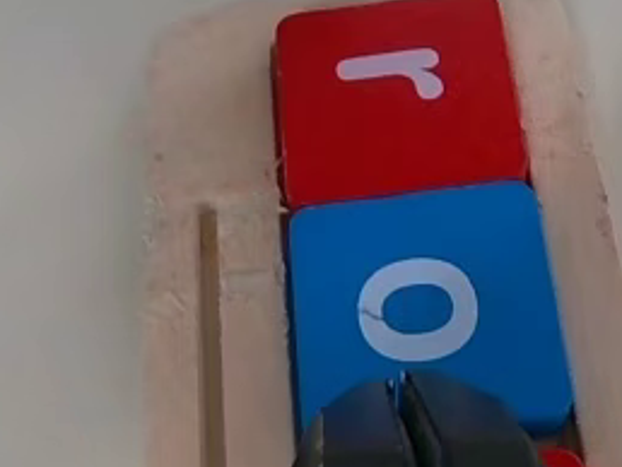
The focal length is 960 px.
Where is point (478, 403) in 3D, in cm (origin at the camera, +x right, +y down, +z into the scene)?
(1.7, 1.8, 9.7)

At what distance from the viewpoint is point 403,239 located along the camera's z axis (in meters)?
0.121

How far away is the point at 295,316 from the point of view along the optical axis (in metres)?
0.118

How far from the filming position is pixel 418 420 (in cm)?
8.9

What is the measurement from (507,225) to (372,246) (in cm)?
1.7

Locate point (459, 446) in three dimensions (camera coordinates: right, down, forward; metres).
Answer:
(0.012, 0.017, 0.075)

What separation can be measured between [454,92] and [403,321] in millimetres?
35

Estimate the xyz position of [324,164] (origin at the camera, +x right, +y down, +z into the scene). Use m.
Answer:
(0.002, -0.009, 0.128)

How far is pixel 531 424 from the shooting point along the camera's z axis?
10.7 cm

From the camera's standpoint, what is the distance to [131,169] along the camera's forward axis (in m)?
0.145

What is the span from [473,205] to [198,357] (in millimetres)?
41

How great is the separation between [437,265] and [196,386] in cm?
3.5

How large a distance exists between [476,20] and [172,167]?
0.048 meters

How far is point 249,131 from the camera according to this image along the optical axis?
14.0cm

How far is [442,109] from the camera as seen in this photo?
0.130 m

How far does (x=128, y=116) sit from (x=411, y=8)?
46 mm

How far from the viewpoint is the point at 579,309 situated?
117mm

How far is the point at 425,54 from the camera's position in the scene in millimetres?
135
